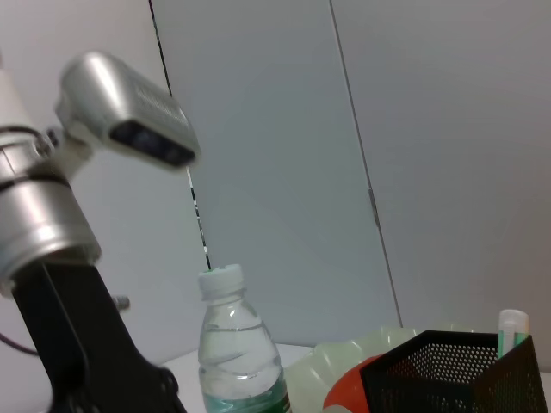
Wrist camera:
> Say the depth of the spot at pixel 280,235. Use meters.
Around 0.790 m.
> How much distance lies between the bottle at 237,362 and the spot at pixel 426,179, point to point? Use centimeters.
Around 32.8 cm.
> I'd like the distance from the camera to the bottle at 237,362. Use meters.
Around 0.354 m.
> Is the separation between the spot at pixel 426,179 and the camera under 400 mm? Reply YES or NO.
NO.
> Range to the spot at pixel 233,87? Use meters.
Around 0.807 m.
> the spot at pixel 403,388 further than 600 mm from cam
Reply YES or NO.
NO.
